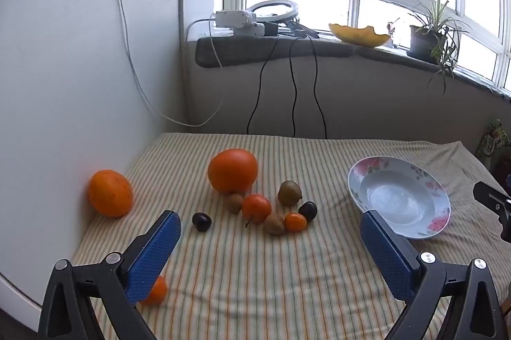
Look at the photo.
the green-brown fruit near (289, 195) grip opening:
3.3cm.
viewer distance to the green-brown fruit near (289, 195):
28.7cm.
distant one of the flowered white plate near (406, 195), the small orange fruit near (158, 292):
The flowered white plate.
